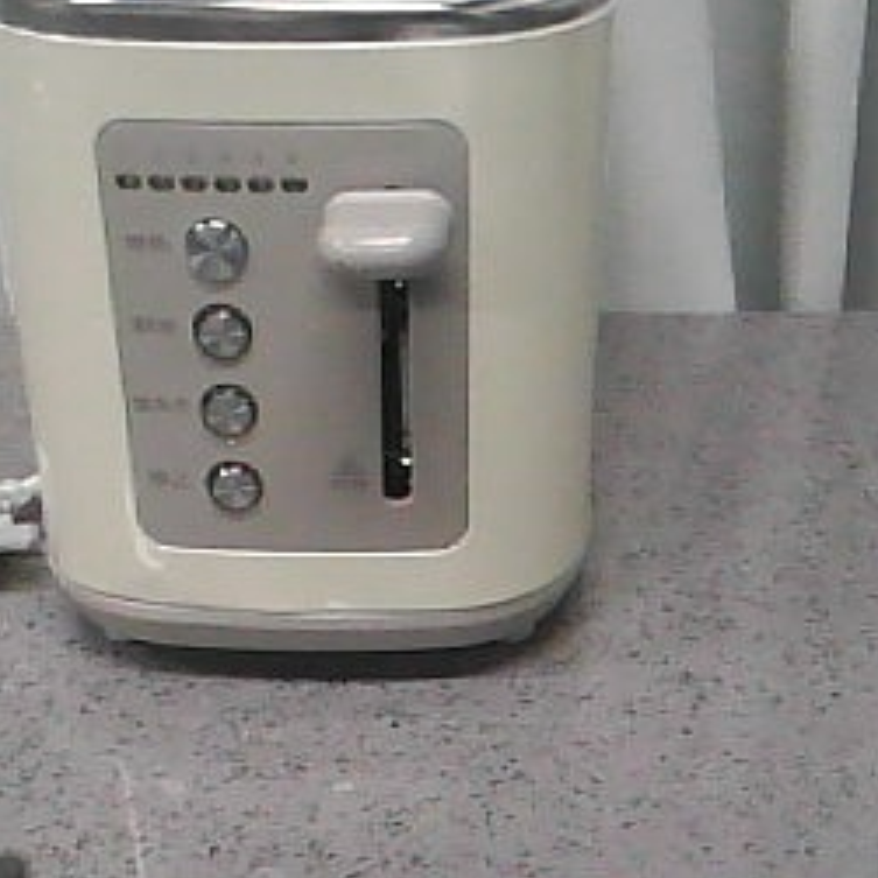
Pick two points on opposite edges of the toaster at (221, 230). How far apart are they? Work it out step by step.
Real size ≈ 13.8 cm
Edges: (7, 222), (594, 246)
Size in the image = √((594 − 7)² + (246 − 222)²) = 587 px
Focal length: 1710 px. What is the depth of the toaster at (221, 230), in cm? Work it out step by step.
Distance = focal length × real size / size in the image = 1710 × 13.8 / 587 = 40.2 cm
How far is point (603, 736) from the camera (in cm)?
43.9
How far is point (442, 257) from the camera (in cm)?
37.1
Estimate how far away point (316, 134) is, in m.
0.375
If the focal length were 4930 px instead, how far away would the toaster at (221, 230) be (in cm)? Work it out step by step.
Distance = focal length × real size / size in the image = 4930 × 13.8 / 587 = 115.9 cm
